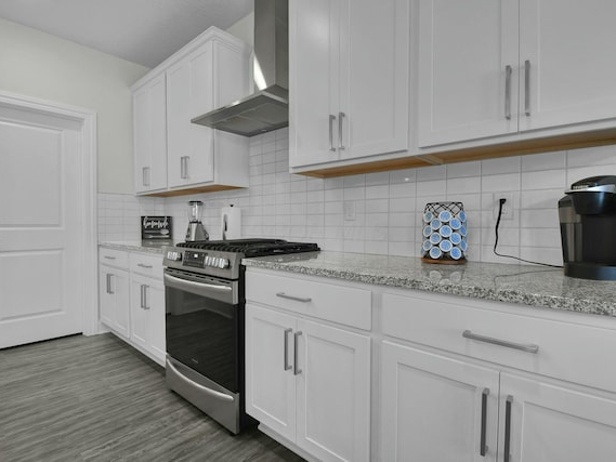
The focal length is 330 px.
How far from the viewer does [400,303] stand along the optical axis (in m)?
1.07

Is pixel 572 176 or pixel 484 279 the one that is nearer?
pixel 484 279

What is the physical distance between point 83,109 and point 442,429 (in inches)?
146

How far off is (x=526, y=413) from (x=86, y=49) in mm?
4135

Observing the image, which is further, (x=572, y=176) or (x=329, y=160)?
(x=329, y=160)

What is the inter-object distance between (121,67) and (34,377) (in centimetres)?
286

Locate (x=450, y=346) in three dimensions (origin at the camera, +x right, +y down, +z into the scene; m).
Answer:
(0.42, 0.34, 0.96)

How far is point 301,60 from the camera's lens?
174 centimetres

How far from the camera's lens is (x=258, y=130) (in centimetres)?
248

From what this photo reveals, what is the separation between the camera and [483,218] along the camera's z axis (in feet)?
4.89

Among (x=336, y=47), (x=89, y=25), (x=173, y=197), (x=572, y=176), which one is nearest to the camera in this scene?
(x=572, y=176)

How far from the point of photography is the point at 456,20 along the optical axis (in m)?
1.23

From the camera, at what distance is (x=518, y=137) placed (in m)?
1.13

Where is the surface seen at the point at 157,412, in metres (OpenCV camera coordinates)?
(-0.85, 1.03, 1.88)

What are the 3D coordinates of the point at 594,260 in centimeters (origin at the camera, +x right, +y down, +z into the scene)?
(91, 9, 102)

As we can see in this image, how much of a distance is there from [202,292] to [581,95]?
1.79m

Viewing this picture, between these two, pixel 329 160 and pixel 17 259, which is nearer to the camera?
pixel 329 160

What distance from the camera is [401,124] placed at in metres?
1.40

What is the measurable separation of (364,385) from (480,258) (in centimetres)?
80

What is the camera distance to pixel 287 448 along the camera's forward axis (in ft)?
5.18

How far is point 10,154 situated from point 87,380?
6.69 ft

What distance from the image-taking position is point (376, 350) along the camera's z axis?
1143 millimetres

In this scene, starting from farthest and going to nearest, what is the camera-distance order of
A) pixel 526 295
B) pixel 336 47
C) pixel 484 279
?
pixel 336 47
pixel 484 279
pixel 526 295
